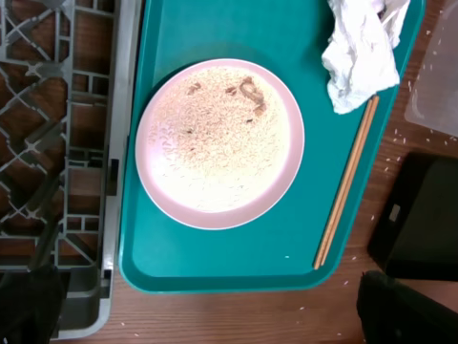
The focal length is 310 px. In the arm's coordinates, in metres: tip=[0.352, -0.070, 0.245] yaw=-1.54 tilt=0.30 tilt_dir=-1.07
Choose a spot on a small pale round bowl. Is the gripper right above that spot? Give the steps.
Small pale round bowl: pixel (228, 219)
Where the gripper would land: (147, 133)
Gap right in the picture ~ 0.090 m
Gap up in the picture ~ -0.107 m
Picture right, in the arm's axes = (cos(yaw), sin(yaw)) = (cos(-1.54), sin(-1.54)) = (0.031, -1.000)
Picture up, in the arm's axes = (-sin(yaw), cos(yaw)) = (1.000, 0.031)
Move = gap right * picture right + gap up * picture up = 0.090 * (0.031, -1.000) + (-0.107) * (1.000, 0.031) = (-0.104, -0.093) m
Target = tip + move = (0.352, -0.070) + (-0.104, -0.093) = (0.248, -0.163) m
Length of the move = sqrt((-0.104)**2 + (-0.093)**2) = 0.140 m
Lined up (within 0.02 m)? 0.140 >= 0.02, so no
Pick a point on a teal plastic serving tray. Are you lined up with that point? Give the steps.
Teal plastic serving tray: pixel (179, 258)
Where the gripper would land: (147, 133)
Gap right in the picture ~ 0.032 m
Gap up in the picture ~ -0.160 m
Picture right, in the arm's axes = (cos(yaw), sin(yaw)) = (cos(-1.54), sin(-1.54)) = (0.031, -1.000)
Picture up, in the arm's axes = (-sin(yaw), cos(yaw)) = (1.000, 0.031)
Move = gap right * picture right + gap up * picture up = 0.032 * (0.031, -1.000) + (-0.160) * (1.000, 0.031) = (-0.159, -0.037) m
Target = tip + move = (0.352, -0.070) + (-0.159, -0.037) = (0.193, -0.107) m
Length of the move = sqrt((-0.159)**2 + (-0.037)**2) = 0.163 m
Lined up (within 0.02 m)? 0.163 >= 0.02, so no
